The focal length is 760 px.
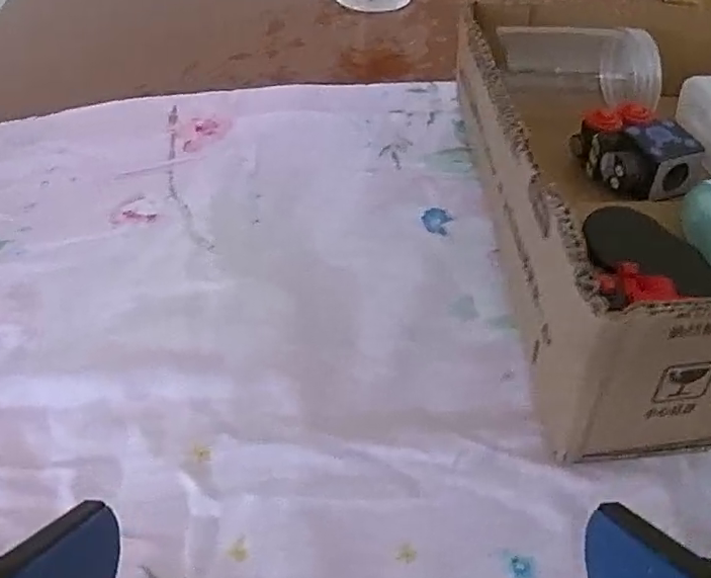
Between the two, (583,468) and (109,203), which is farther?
(109,203)

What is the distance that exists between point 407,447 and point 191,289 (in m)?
0.120

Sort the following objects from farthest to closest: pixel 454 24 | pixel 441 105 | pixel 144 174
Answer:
1. pixel 454 24
2. pixel 441 105
3. pixel 144 174

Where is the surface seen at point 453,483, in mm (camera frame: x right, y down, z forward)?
(34, 67, 253)

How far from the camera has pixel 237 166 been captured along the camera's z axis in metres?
0.386

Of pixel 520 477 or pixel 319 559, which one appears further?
pixel 520 477

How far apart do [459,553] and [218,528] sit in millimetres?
80

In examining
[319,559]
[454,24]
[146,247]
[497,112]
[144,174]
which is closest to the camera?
[319,559]

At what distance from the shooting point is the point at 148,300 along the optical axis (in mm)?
316

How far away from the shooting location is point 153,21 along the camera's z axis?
54.6 cm

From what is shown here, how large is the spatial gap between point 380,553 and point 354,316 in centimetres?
10.6

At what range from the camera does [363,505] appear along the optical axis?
0.808ft

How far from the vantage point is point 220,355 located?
0.292m

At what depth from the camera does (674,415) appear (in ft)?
0.789

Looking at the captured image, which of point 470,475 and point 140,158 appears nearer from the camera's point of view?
point 470,475

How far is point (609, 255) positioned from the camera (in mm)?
293

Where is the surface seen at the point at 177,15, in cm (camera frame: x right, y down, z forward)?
(-13.8, -21.5, 55.2)

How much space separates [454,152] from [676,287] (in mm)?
156

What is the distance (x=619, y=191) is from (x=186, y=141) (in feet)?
0.753

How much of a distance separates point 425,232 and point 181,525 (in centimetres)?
17.8

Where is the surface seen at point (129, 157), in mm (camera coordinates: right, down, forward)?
(-123, -73, 397)

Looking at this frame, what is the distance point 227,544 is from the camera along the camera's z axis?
234 mm

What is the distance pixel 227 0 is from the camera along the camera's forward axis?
0.567 meters
